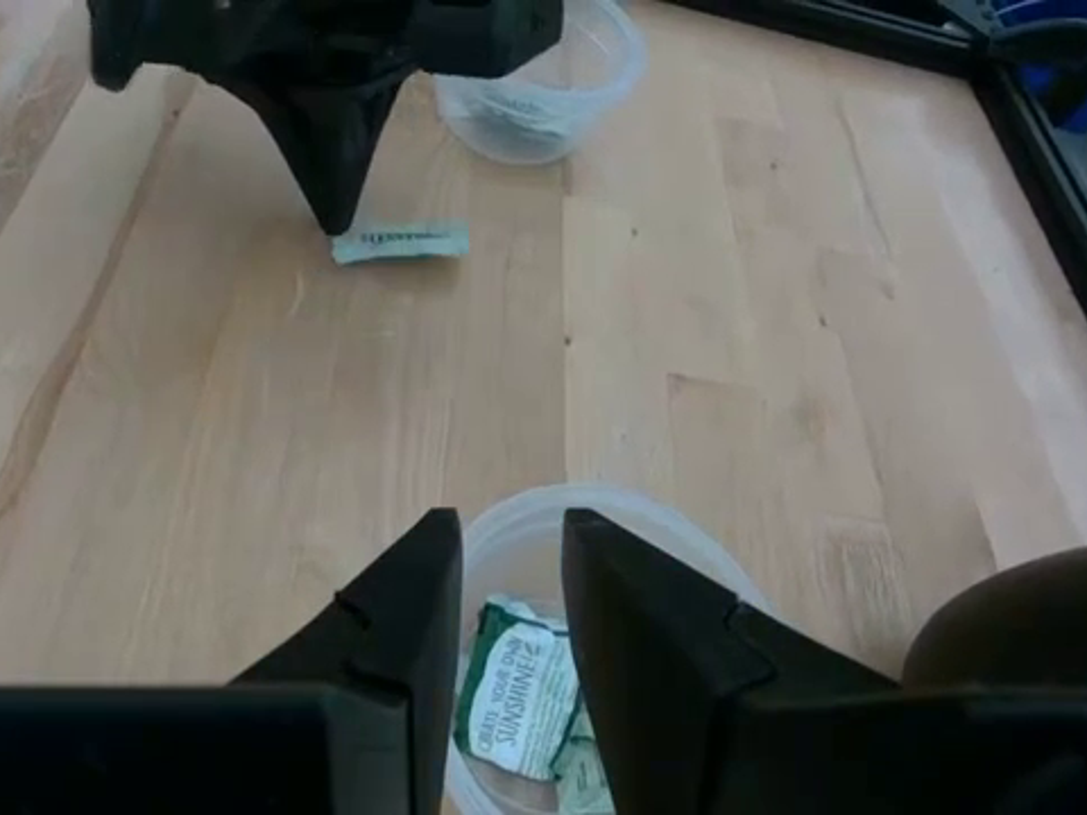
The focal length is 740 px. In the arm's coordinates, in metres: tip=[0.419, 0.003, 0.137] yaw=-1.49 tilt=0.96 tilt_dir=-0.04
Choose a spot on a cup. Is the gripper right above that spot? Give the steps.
Cup: pixel (519, 560)
Where the gripper would land: (390, 726)
Offset right in the image ≈ 0.034 m
Offset up in the image ≈ 0.043 m
Image right, in the arm's axes = (cos(yaw), sin(yaw)) = (cos(-1.49), sin(-1.49)) = (0.081, -0.997)
Image up, in the arm's axes = (-sin(yaw), cos(yaw)) = (0.997, 0.081)
Move = offset right × image right + offset up × image up = 0.034 × (0.081, -0.997) + 0.043 × (0.997, 0.081) = (0.046, -0.030) m
Goal = tip + move = (0.419, 0.003) + (0.046, -0.030) = (0.465, -0.027) m
Length of the move = √(0.046² + (-0.030)²) = 0.055 m
Lined up (within 0.02 m)? 0.055 ≥ 0.02, so no
